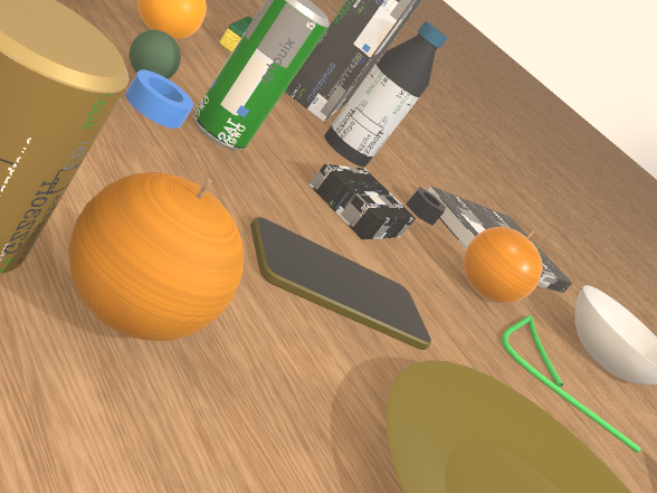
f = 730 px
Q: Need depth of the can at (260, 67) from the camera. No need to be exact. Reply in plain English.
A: The depth is 23 inches.
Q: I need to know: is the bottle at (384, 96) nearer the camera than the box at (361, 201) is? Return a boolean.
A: false
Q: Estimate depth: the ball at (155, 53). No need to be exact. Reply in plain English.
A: 24 inches or so.
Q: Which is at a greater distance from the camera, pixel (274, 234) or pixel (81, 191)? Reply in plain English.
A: Probably pixel (274, 234).
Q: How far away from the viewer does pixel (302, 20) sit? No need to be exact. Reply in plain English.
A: 22 inches or so.
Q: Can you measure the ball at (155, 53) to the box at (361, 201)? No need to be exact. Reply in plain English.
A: 8 inches or so.
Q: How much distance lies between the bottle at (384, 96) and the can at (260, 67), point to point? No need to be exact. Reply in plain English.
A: Roughly 9 inches in a straight line.
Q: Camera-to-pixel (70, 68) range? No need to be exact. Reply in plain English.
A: I'd say 11 inches.
